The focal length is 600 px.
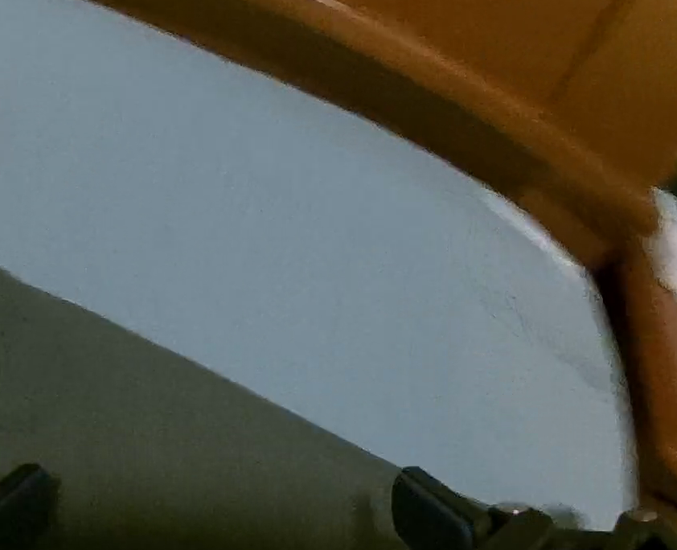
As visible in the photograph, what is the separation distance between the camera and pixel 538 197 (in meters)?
0.451

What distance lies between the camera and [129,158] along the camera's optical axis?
11.74 inches

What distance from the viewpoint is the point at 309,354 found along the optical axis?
0.873ft

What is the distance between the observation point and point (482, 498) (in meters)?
0.258

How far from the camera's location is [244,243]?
11.58 inches

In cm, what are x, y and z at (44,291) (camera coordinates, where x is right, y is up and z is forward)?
(-11.2, -0.5, 21.0)

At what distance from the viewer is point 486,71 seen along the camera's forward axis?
1.325 feet

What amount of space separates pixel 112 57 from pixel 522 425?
1.093 ft

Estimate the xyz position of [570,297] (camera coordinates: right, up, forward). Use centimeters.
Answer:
(16.9, -1.3, 41.2)

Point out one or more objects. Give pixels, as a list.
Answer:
- garment (84, 433)

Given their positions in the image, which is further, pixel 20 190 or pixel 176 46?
pixel 176 46

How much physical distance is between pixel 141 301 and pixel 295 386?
0.244 feet

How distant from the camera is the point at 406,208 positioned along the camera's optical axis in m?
0.380

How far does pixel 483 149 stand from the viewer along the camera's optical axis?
0.435m

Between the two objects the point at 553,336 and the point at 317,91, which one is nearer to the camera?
the point at 553,336

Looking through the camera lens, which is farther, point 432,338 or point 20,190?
point 432,338

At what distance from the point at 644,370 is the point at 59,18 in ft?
1.592

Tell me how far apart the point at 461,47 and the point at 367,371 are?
250 millimetres
